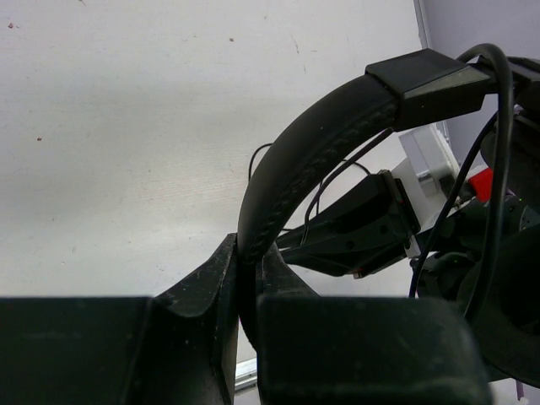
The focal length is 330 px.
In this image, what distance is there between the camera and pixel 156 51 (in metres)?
0.47

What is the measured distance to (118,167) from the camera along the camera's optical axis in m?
0.44

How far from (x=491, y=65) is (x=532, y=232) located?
104 mm

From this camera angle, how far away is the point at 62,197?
1.369 feet

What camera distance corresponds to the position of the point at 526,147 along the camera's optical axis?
0.349 feet

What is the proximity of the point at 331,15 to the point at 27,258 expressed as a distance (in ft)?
1.95

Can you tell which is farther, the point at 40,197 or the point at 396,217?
the point at 40,197

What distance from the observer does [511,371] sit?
0.495ft

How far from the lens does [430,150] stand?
0.742 ft

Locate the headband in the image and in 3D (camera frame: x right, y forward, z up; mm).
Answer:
[295,161], at (9, 96, 13)

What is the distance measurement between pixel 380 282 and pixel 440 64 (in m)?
0.54

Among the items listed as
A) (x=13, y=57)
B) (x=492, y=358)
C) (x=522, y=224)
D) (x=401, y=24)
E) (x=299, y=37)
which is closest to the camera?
(x=492, y=358)

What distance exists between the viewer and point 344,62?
576mm

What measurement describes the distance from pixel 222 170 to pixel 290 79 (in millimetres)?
191

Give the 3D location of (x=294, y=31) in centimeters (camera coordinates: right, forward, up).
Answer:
(5.2, 54.7, 28.9)

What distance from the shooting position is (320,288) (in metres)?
0.53

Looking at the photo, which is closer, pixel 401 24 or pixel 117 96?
pixel 117 96

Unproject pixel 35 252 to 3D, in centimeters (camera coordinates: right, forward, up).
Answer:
(-28.2, 40.4, -5.8)
